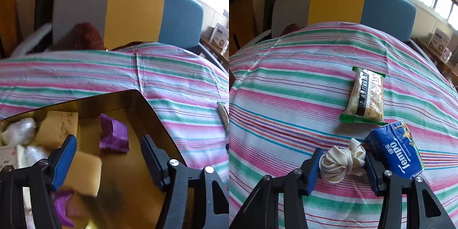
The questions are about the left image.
Prompt: hey which is further back, the striped tablecloth at pixel (90, 73) or the white carton at pixel (5, 159)
Response: The farther one is the striped tablecloth.

Prompt: How far away from the viewer does the box at pixel (155, 115) sit? [m]
Response: I'd estimate 0.203m.

Prompt: Hey, how wide's the purple packet at pixel (114, 134)? [m]
Response: About 0.041m, judging by the image.

